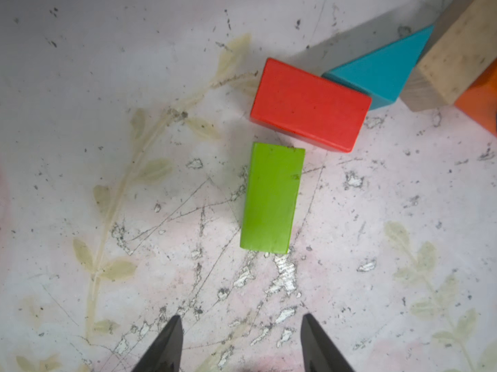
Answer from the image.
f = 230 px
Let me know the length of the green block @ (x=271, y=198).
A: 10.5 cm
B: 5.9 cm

B

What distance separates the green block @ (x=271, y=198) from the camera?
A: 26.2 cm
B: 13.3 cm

B

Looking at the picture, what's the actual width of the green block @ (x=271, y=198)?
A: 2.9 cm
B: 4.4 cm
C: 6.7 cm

A

